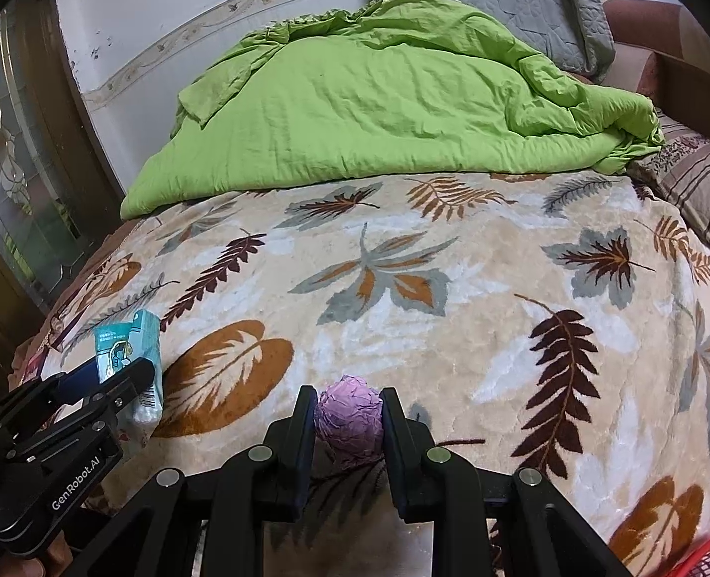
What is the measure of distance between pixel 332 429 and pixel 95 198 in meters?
1.277

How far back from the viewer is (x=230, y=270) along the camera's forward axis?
14.06 inches

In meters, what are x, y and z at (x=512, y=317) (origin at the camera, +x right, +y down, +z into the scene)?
(0.125, 0.020, 0.220)

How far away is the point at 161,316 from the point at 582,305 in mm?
435

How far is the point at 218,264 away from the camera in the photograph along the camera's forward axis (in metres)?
0.372

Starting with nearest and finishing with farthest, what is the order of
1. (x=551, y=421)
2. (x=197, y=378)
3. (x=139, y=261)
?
(x=551, y=421) < (x=197, y=378) < (x=139, y=261)

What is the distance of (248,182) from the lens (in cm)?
54.5

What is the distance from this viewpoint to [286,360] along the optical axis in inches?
8.99

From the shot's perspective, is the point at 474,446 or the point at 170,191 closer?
the point at 474,446

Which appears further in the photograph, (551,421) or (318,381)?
(318,381)

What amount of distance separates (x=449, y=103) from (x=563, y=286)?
45.7 cm

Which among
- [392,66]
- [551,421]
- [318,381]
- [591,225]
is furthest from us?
[392,66]

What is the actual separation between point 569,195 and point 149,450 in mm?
591

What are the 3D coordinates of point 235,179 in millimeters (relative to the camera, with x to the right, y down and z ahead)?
(-233, -218, 547)

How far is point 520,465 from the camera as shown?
134 mm

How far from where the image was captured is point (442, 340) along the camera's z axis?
0.218m

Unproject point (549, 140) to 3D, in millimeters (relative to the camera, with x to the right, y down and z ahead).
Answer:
(349, -276, 425)

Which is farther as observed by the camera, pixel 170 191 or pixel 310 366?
pixel 170 191

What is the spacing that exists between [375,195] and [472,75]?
14.93 inches

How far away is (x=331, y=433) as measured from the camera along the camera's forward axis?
9.7 cm

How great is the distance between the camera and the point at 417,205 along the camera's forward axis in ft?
1.290

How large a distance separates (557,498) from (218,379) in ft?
0.789

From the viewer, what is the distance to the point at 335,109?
1.754 feet
